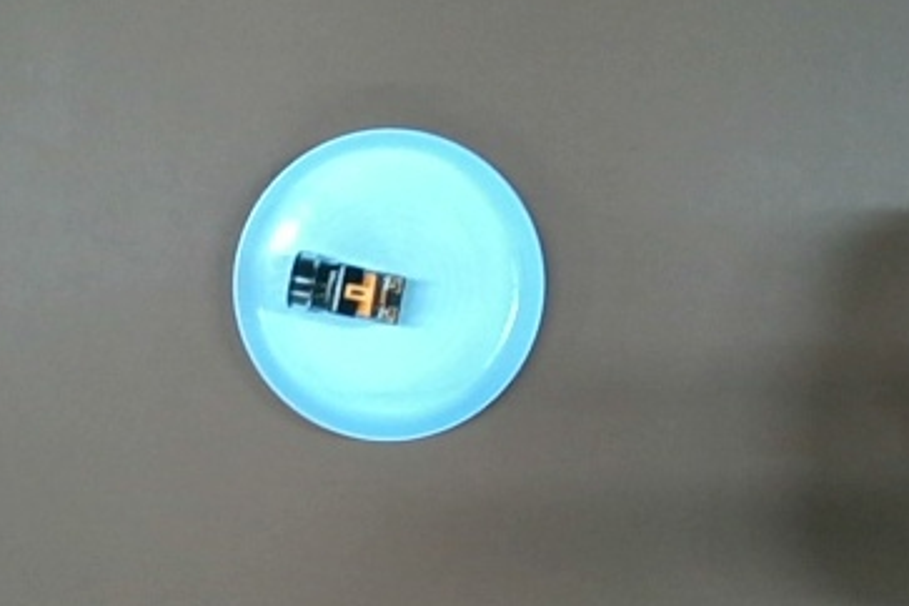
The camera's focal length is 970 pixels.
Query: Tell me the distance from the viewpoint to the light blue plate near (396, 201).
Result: 58.9 cm
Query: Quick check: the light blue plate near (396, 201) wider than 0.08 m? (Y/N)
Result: Y
